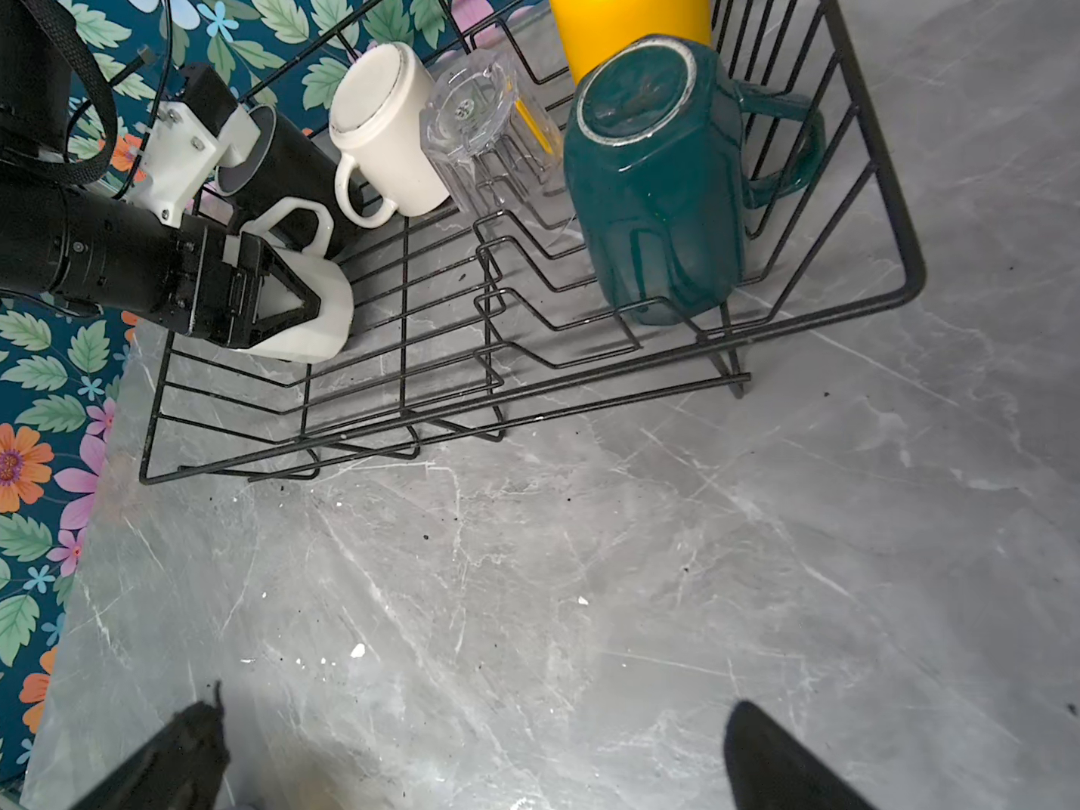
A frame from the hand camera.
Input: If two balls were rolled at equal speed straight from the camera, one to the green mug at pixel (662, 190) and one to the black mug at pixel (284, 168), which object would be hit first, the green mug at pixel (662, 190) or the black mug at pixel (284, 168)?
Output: The green mug
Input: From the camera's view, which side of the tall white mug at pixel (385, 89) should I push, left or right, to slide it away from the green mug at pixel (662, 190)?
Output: Right
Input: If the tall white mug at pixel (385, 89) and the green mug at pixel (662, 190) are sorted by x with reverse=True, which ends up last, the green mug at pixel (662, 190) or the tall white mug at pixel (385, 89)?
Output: The tall white mug
